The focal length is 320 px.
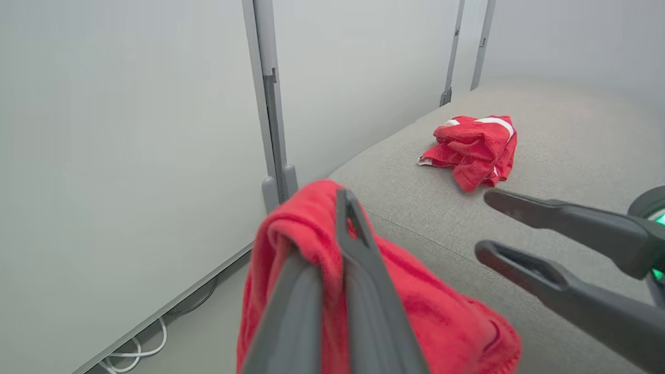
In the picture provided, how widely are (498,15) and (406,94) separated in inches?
20.74

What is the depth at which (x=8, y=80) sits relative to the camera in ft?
1.251

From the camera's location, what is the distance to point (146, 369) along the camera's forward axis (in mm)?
650

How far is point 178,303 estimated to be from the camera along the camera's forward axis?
2.547 ft

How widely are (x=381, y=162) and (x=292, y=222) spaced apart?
548mm

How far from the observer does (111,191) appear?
1.730ft

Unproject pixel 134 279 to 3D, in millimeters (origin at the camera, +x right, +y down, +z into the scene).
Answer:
(-381, 178, 609)

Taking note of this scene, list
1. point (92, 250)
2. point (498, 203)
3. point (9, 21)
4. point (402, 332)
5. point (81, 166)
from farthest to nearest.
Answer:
point (92, 250) > point (81, 166) > point (9, 21) > point (498, 203) > point (402, 332)

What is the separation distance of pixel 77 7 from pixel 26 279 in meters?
0.406

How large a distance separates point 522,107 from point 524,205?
2.653 ft

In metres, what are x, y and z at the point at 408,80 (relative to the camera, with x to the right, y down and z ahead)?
(0.303, -0.423, 1.227)

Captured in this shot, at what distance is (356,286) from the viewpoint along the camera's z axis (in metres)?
0.069

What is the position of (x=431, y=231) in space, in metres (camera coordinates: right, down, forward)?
(0.148, 0.066, 0.466)

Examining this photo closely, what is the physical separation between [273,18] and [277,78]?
0.124 m

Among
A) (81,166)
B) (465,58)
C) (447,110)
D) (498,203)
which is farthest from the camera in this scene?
(465,58)

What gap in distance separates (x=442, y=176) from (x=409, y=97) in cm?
81.9

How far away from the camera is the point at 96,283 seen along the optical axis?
1.816ft

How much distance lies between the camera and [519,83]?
109.2 centimetres

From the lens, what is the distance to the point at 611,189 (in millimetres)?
499

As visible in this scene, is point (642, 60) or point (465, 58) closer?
point (642, 60)

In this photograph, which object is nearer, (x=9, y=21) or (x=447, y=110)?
(x=9, y=21)

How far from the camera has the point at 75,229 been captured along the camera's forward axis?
50.1 centimetres

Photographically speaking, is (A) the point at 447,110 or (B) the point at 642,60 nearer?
(A) the point at 447,110
